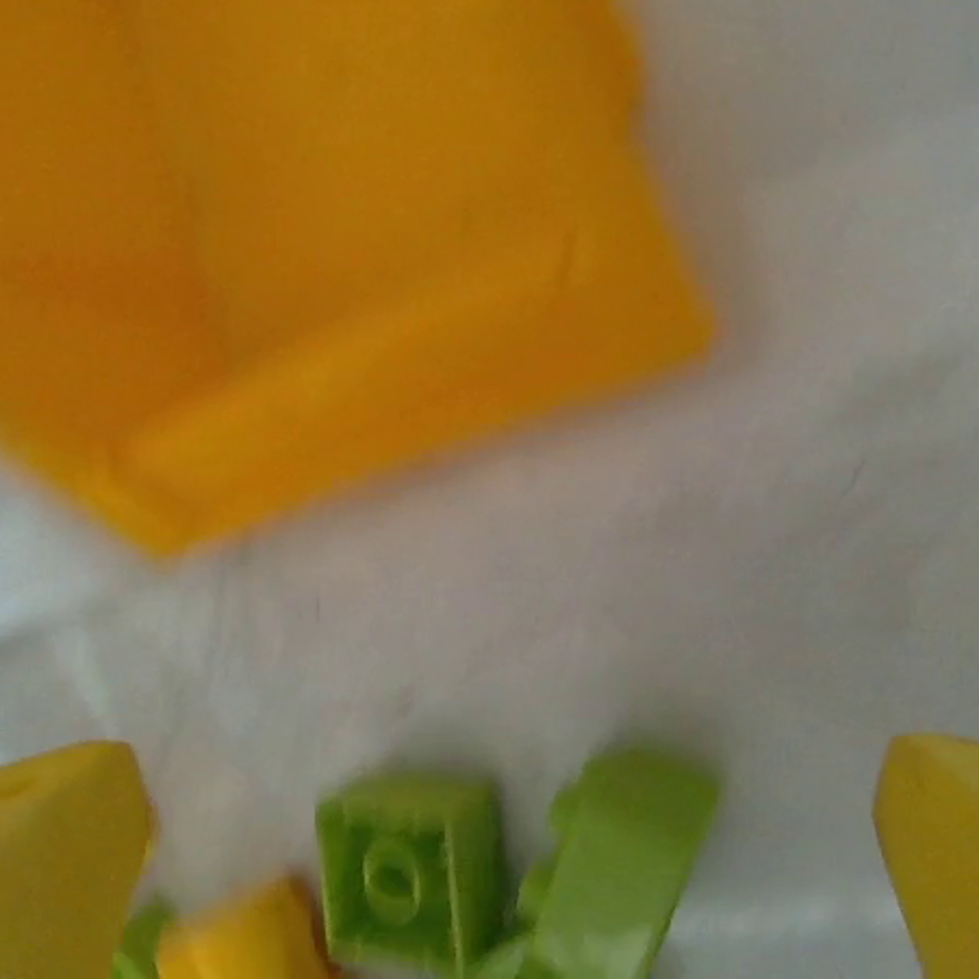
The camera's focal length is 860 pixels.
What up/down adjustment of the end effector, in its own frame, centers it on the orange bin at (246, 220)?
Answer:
up by 0.036 m
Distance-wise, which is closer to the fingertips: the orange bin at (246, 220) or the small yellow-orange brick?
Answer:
small yellow-orange brick
